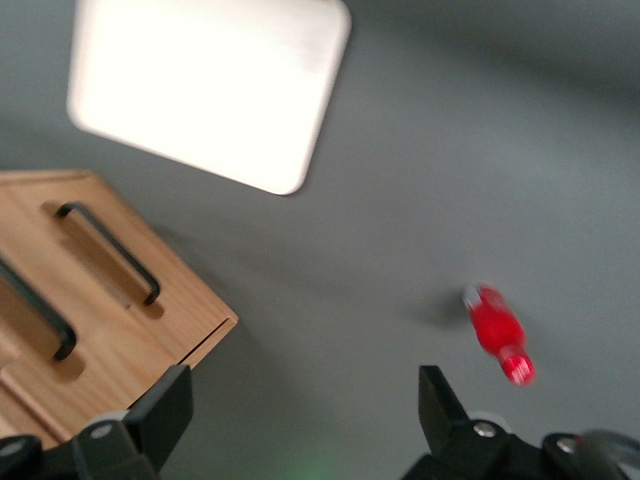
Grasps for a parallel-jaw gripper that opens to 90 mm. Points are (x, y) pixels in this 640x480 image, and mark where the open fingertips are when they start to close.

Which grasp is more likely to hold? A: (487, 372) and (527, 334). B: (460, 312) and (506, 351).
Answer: A

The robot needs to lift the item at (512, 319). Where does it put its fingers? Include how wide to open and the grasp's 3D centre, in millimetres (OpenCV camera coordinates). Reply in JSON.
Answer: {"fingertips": [[487, 362], [532, 343]], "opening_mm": 50, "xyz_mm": [195, 119, 403]}

